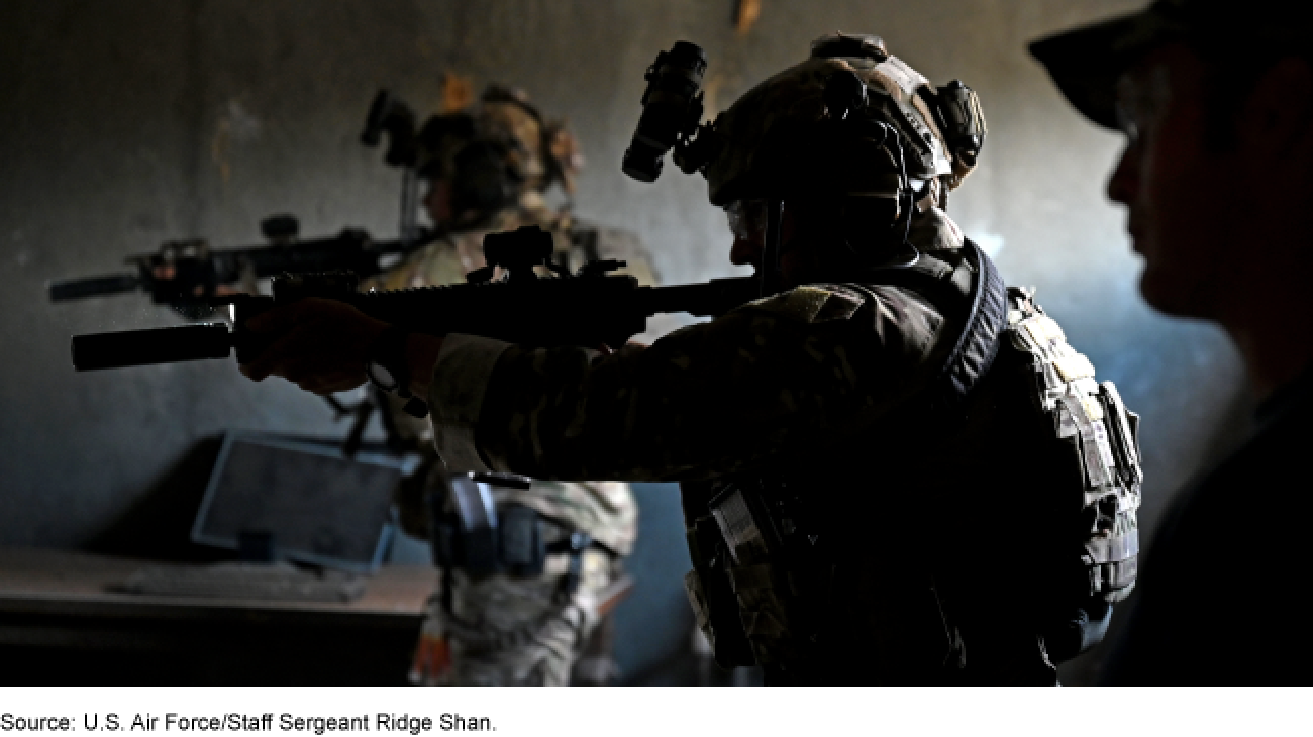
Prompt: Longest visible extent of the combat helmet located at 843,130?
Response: It measures roughly 0.32 m.

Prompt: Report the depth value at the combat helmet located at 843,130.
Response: Approximately 1.76 m.

